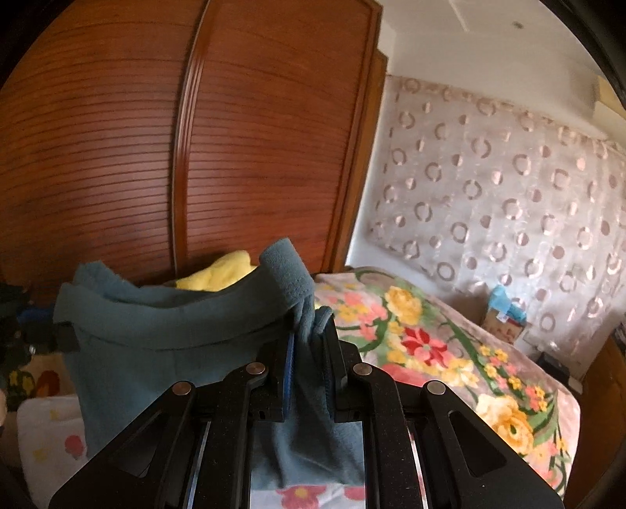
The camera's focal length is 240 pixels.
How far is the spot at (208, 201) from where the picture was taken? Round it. 66cm
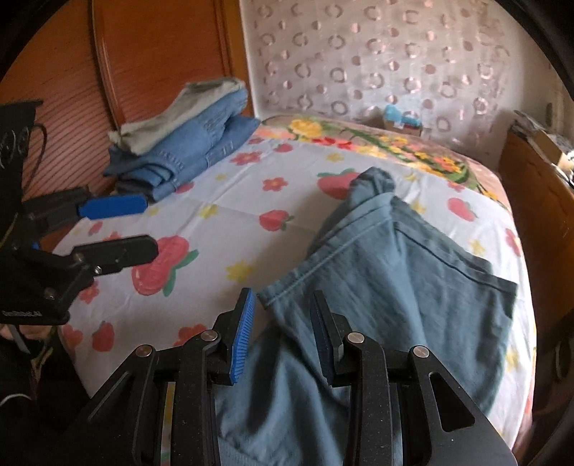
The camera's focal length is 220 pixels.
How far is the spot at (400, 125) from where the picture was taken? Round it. 136cm
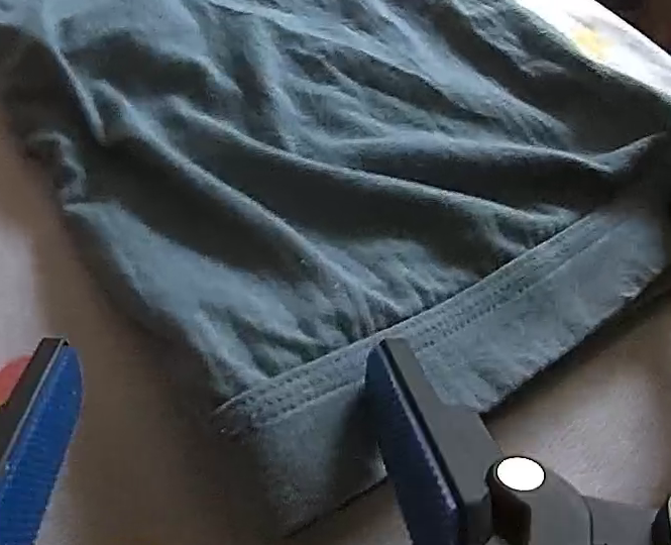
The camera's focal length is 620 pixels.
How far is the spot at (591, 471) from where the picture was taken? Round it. 15cm
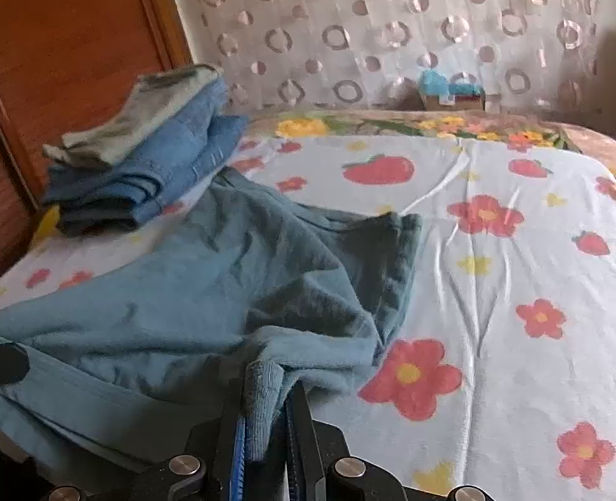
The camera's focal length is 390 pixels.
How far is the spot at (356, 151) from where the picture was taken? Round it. 47cm
